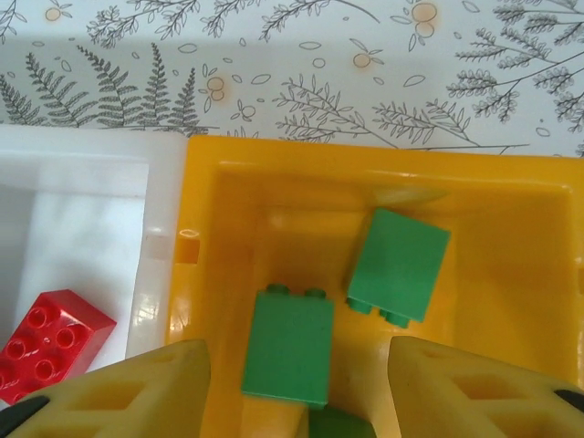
If things can only be pushed leftward in the camera's view, which of the green brick at [404, 248] or the red lego at [61, 333] should be pushed to widen the gap between them?
Answer:
The red lego
Which piece, right or left, would the green brick at [404, 248] land in if the picture were sliced top to bottom at a point between the green brick at [404, 248] and the red lego at [61, 333]?
Answer:
Right
